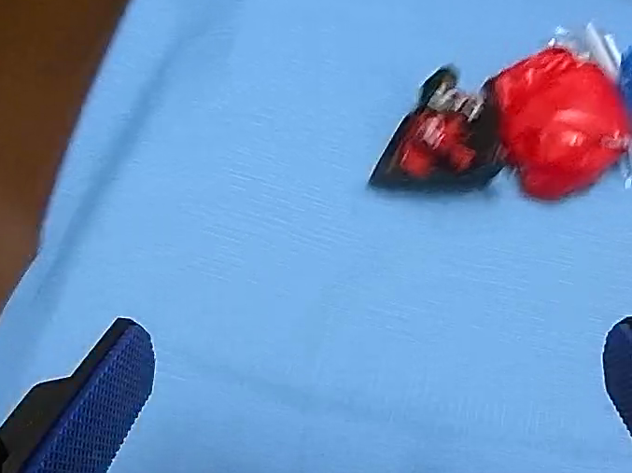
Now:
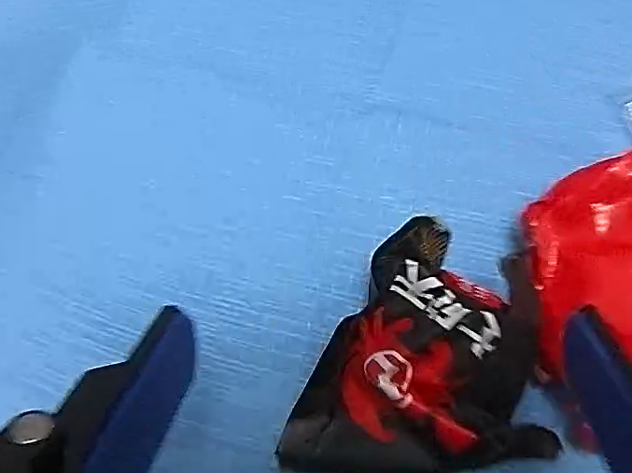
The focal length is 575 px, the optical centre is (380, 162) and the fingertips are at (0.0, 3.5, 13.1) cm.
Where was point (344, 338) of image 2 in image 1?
[406, 124]
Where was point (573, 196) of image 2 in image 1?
[517, 68]
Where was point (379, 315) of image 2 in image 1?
[423, 112]
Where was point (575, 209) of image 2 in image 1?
[518, 73]
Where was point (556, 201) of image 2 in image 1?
[509, 71]
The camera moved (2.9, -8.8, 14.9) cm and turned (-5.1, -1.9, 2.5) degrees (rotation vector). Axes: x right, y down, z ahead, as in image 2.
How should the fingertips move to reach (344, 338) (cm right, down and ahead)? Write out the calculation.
Same point in image 1: (406, 124)
Lens distortion: small
Corrected for the turn = (406, 124) rotated by (5.1, 1.9, -2.5) degrees = (423, 70)
Shift in y = 70 - 338 = -268 px
Pixels from centre = 70 - 162 = -92 px
Depth = (focal length * move down - pixels from centre * move ahead) / shift = (575 * (-8.8) - (-92) * 14.9) / (-268) = (-5060 - (-1370.8)) / (-268) = -3689.2 / (-268) = 13.8 cm
Right of the camera ~ -0.9 cm
Down from the camera ~ 4.4 cm
Offset = (right, down, depth) - fingertips = (-0.9, 4.4, 13.8) - (0.0, 3.5, 13.1) = (-0.9, 0.9, 0.7) cm
Is that point where the fingertips would close? maybe
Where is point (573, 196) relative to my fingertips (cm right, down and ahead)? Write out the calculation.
Same point in image 1: (517, 68)
Lens distortion: small
Corrected for the turn = (517, 68) rotated by (5.1, 1.9, -2.5) degrees = (535, 7)
Shift in y = 7 - 196 = -189 px
Pixels from centre = 7 - 162 = -155 px
Depth = (focal length * move down - pixels from centre * move ahead) / shift = (575 * (-8.8) - (-155) * 14.9) / (-189) = (-5060 - (-2309.5)) / (-189) = -2750.5 / (-189) = 14.6 cm
Right of the camera ~ 5.1 cm
Down from the camera ~ 0.9 cm
Offset = (right, down, depth) - fingertips = (5.1, 0.9, 14.6) - (0.0, 3.5, 13.1) = (5.1, -2.6, 1.5) cm
Is that point where the fingertips would close? no
